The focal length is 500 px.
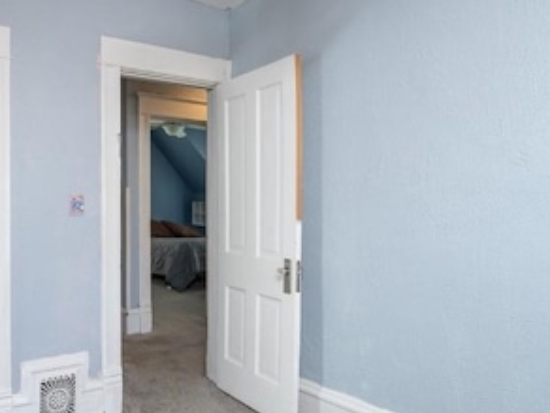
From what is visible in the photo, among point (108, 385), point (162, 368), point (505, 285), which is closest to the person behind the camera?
point (505, 285)

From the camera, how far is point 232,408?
9.72ft

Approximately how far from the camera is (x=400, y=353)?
254cm

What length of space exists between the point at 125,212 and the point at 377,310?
273cm

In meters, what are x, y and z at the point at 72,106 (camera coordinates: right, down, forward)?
(-1.12, -0.56, 2.62)

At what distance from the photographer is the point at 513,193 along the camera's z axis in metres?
2.24

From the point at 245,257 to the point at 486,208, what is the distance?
1281 mm

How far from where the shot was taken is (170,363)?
371cm

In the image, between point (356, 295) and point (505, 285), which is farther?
point (356, 295)

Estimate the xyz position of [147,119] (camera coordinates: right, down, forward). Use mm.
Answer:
(-1232, -824, 4675)

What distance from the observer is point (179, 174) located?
989cm

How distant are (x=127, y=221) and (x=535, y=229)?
3.32 meters

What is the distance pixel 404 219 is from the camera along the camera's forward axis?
8.36 ft

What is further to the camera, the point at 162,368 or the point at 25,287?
the point at 162,368

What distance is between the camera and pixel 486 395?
2267mm

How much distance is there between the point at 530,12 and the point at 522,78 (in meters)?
0.24

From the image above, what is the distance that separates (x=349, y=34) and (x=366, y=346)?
1585 millimetres

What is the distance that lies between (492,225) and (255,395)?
1.55m

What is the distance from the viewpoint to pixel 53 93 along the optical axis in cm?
255

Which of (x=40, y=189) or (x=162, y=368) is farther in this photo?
(x=162, y=368)

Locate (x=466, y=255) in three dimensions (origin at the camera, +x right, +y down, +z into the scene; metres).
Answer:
(0.76, 0.22, 2.35)

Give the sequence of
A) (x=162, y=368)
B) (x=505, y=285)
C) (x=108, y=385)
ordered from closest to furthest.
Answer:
(x=505, y=285), (x=108, y=385), (x=162, y=368)

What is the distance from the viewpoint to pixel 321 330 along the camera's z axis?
9.39ft
